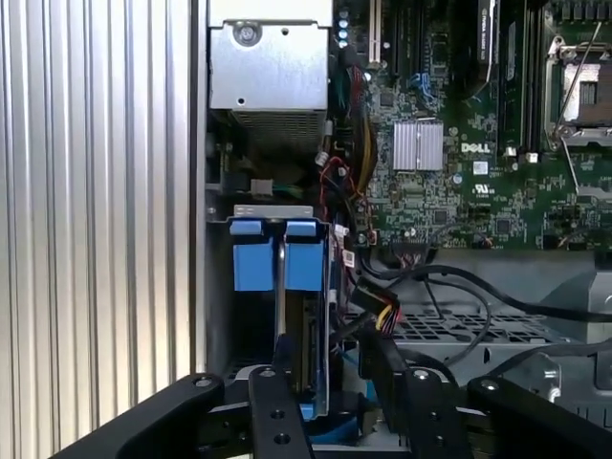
Of the point @ 304,330 and point 469,43, which sits deeper in the scene?

point 469,43

What's the depth to point 448,258, in m? A rough figure will do.

0.36 m

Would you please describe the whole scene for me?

The photo looks down into an open computer case, with a circuit board at the upper right and a metal box at the top. Cables run through the middle and right, near a bay holding plastic parts. A ridged metallic surface fills the left side, and black gripper fingers reach in from the bottom.

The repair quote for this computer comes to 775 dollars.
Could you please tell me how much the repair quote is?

The repair quote is 775 dollars.

The point @ 449,330 vs point 251,147: how much deeper into the scene is the first, in m? A rough figure will do.

0.04 m

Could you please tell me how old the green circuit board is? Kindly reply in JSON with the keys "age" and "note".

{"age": null, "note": "The age of the circuit board can't be told from the photo."}

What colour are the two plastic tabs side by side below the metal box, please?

They are blue.

What distance separates the point @ 304,330 from the point @ 449,330, in m? A rough figure will do.

0.15 m

